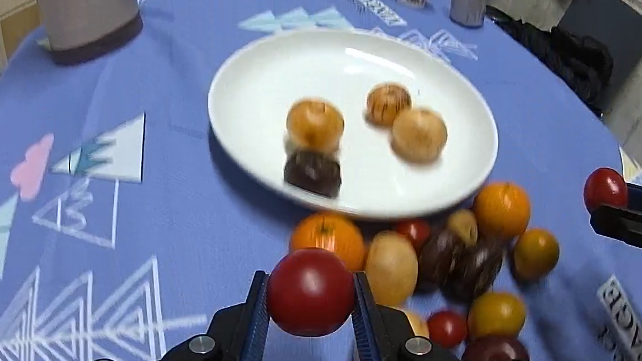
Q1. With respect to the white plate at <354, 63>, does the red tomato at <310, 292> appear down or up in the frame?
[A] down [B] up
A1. [A]

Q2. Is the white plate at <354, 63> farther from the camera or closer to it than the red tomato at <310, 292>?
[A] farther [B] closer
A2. [A]

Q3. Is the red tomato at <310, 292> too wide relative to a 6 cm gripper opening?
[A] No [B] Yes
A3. [A]

